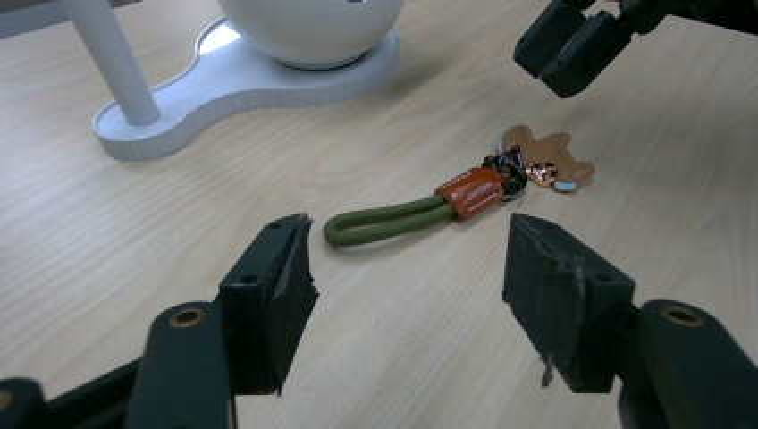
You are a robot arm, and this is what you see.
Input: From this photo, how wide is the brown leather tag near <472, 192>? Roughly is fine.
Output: 22 mm
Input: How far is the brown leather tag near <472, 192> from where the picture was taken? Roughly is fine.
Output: 209 mm
